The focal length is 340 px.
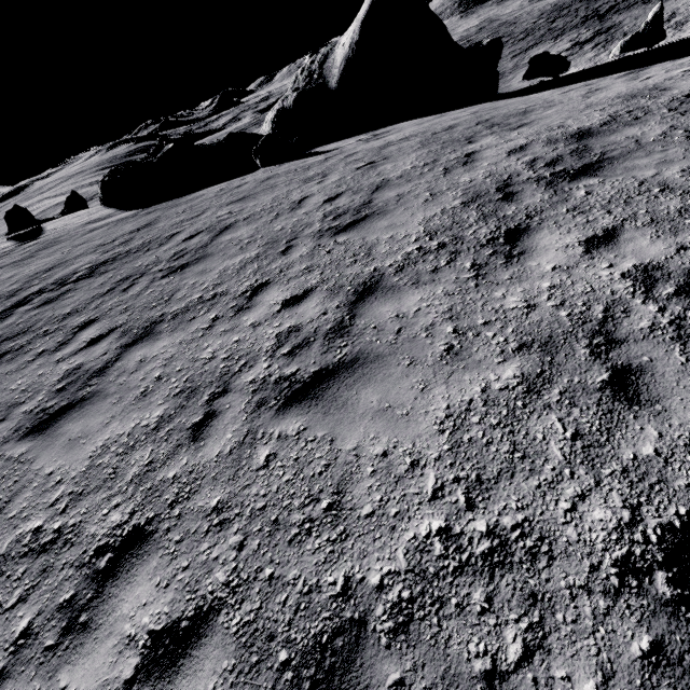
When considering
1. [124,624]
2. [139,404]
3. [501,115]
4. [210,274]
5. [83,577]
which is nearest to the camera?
[124,624]

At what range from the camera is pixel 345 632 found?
7.16ft

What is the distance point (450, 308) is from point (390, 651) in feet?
10.5

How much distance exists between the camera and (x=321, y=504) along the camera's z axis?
2844 millimetres

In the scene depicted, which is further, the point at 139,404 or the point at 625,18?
the point at 625,18

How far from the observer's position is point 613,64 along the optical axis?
13.0 meters

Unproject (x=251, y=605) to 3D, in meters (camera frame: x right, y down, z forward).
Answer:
(-0.66, 1.86, 2.46)

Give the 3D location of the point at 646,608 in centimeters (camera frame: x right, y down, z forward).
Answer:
(162, 142, 186)

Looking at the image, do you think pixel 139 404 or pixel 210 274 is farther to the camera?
pixel 210 274

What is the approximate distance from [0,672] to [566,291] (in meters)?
6.04

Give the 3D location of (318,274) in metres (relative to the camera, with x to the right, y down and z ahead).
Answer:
(-0.44, -1.18, 5.77)

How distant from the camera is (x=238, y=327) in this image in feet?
17.4

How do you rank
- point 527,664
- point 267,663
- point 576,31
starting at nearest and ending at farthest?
1. point 527,664
2. point 267,663
3. point 576,31

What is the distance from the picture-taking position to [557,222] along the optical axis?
4805 millimetres

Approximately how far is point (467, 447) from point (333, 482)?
1.15 metres

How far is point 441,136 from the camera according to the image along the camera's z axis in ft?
33.1

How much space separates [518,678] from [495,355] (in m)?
2.36

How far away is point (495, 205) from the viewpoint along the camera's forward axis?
18.7 ft

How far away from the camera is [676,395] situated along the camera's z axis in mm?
2604

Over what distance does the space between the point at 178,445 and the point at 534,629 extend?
3519mm

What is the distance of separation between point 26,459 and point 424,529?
517 centimetres

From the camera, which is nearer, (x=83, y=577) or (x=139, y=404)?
(x=83, y=577)

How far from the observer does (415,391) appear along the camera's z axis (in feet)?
11.1
